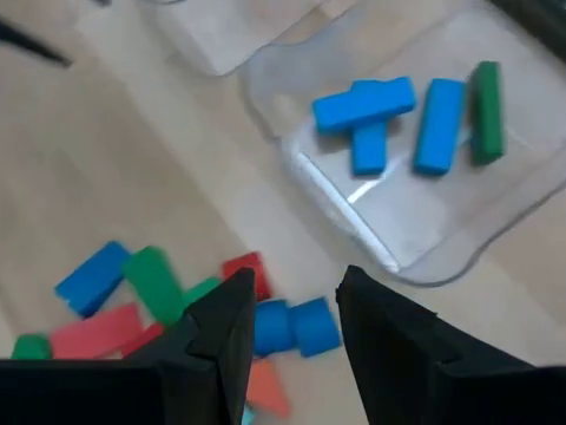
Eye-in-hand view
(1) Depth of point (x=72, y=257) from the viewer?
Options: 12.4 in | 6.5 in
Solution: 12.4 in
(2) Taking depth into account, what's the distance between point (x=304, y=118) and point (x=20, y=104)?
Options: 6.6 in | 10.8 in
Solution: 10.8 in
(3) Let me know the depth of point (x=176, y=294).
Options: 11.5 in | 17.5 in
Solution: 11.5 in
(4) I want to know how far point (x=355, y=37) is from the camera.
Options: 13.6 in | 7.0 in | 26.2 in
Solution: 13.6 in
